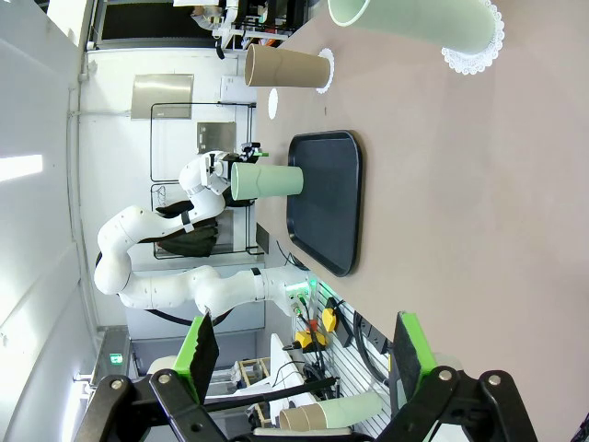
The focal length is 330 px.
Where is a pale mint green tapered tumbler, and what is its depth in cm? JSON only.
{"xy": [252, 180], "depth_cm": 71.4}
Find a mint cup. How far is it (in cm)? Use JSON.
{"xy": [458, 25], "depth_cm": 24.0}
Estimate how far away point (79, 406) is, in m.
2.910
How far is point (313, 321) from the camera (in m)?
1.067
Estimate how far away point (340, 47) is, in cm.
55.9
